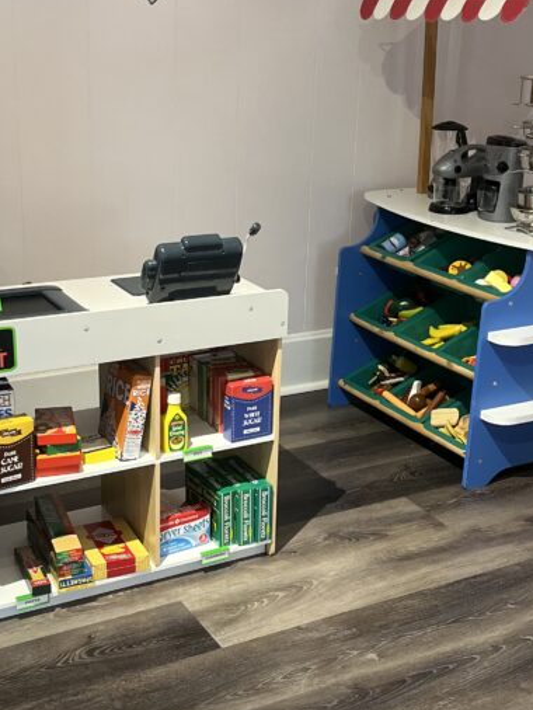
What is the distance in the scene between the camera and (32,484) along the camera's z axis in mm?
2579

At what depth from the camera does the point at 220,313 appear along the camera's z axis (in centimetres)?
271

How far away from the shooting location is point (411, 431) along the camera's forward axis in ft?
12.7

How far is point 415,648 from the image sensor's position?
2.61 metres

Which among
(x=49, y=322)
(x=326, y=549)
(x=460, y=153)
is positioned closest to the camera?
(x=49, y=322)

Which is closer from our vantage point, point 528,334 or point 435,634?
point 435,634

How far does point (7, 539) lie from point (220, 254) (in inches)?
38.8

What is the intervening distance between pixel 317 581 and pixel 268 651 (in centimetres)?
36

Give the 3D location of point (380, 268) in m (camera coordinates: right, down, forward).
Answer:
(0.42, -0.32, 4.01)

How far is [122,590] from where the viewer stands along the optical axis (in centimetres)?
283

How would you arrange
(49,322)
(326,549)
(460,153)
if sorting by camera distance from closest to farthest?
(49,322) < (326,549) < (460,153)

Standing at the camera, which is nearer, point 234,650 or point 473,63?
point 234,650

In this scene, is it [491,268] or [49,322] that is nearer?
[49,322]

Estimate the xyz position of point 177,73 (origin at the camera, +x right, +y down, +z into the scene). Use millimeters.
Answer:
(-298, -943, 3661)

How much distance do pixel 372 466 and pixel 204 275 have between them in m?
1.19

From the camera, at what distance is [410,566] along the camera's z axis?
2983 mm

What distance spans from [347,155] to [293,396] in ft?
3.09

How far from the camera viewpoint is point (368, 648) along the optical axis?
8.54ft

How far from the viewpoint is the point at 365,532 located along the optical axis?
10.4ft

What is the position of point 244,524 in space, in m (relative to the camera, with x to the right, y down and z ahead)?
(-0.06, 0.46, 2.94)

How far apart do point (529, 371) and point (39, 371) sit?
1626mm

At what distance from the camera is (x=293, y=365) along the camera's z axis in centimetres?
424

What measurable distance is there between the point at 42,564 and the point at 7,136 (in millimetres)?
1400
